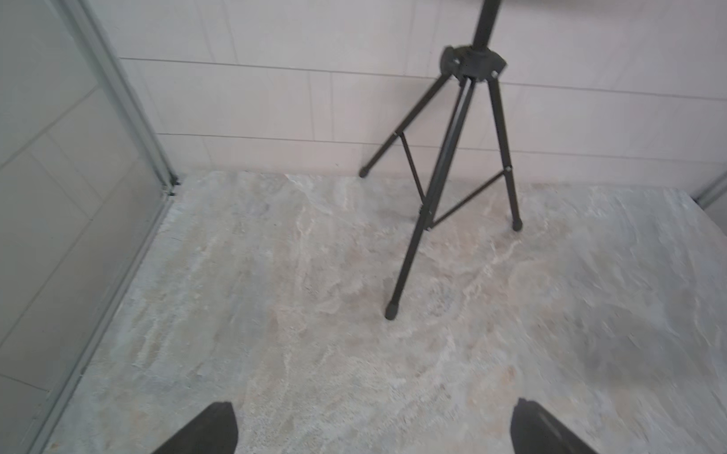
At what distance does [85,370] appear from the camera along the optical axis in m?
0.371

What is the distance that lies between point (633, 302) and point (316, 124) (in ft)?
1.972

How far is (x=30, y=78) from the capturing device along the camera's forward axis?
0.377 meters

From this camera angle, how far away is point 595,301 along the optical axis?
17.89 inches

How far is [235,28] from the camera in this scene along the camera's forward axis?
459mm

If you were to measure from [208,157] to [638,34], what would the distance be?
749 millimetres

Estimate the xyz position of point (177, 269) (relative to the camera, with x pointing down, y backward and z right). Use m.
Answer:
(0.061, -0.464, -0.280)

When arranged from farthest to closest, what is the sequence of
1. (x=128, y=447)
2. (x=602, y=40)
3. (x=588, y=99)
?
(x=588, y=99), (x=602, y=40), (x=128, y=447)

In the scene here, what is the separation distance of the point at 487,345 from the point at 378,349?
0.154 metres

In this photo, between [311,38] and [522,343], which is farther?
[311,38]

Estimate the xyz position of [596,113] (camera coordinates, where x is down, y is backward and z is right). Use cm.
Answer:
(-19.3, -53.6, 42.5)

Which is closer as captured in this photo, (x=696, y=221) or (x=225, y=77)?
(x=225, y=77)

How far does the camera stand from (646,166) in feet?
2.007

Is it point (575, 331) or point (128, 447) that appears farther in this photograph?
point (575, 331)

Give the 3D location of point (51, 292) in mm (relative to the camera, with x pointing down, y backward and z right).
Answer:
(79, -400, -402)

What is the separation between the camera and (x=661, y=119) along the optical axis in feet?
1.777

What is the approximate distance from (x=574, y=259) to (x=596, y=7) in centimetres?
35.9

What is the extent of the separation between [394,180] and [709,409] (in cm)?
55.9

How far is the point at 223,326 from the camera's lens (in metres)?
0.411

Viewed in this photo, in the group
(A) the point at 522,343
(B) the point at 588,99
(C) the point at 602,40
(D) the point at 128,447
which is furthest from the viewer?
(B) the point at 588,99

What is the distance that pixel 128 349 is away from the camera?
38.6 centimetres

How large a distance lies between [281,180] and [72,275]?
1.082 feet

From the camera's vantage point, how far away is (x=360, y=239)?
51.5 cm
